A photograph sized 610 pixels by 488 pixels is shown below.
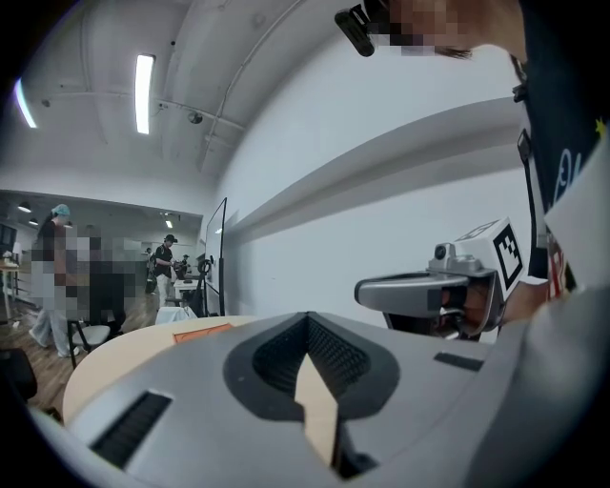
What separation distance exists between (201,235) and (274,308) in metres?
2.689

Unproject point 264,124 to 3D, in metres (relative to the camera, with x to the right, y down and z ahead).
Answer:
(-0.416, -1.207, 1.181)

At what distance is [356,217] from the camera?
23.93 inches

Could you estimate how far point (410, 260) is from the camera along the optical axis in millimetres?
439

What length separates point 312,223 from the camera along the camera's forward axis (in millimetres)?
808

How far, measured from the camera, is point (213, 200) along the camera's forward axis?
287.3 cm

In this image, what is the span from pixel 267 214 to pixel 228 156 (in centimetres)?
223.8

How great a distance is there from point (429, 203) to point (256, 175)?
3.749 ft

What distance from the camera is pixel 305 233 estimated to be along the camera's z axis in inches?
33.07

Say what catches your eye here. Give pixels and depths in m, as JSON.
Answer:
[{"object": "box", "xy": [202, 332], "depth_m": 0.451}]

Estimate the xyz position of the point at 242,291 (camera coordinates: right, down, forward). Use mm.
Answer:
(-707, 535, 1494)

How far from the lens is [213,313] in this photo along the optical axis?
8.349ft

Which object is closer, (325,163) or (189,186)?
(325,163)

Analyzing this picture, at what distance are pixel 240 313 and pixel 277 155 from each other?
5.423 ft

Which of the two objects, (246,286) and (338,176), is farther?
(246,286)

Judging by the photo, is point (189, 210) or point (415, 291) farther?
point (189, 210)

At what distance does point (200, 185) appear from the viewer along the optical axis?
2690mm

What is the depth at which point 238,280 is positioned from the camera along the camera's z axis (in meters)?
1.600
